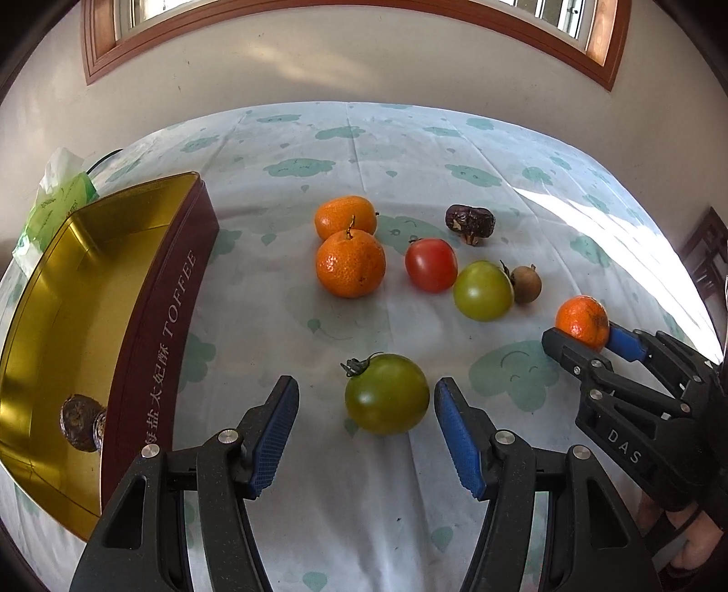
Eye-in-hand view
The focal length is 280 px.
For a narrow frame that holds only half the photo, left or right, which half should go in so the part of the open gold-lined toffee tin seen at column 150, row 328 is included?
left

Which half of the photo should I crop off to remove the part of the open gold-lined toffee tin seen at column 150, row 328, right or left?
left

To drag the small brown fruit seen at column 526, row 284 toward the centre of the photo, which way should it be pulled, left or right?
left

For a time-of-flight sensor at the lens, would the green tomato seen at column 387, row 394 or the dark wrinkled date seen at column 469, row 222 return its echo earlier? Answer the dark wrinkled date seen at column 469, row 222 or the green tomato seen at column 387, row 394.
the green tomato

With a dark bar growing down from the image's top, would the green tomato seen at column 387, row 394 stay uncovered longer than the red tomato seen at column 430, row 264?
yes

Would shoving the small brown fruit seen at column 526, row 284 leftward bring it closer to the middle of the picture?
yes

